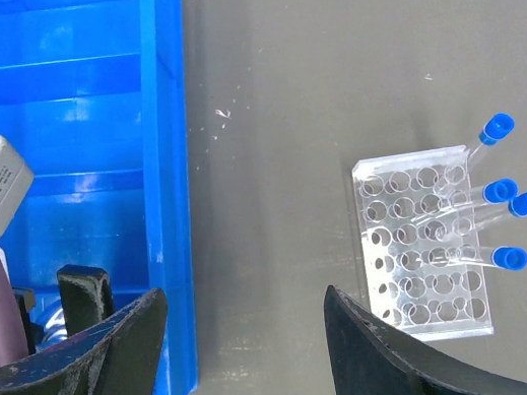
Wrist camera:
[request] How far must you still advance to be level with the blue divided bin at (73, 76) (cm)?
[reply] 21.1 cm
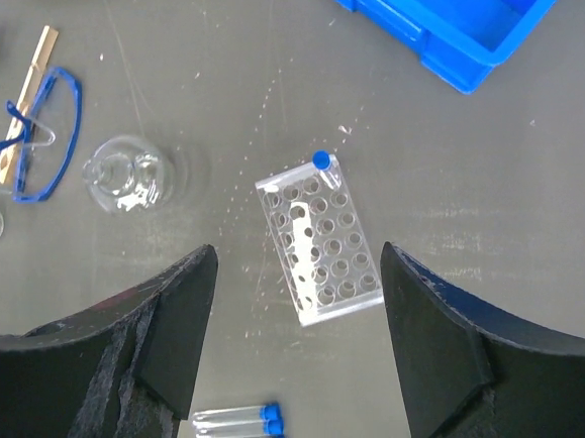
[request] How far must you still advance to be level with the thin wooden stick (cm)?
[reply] 33.3 cm
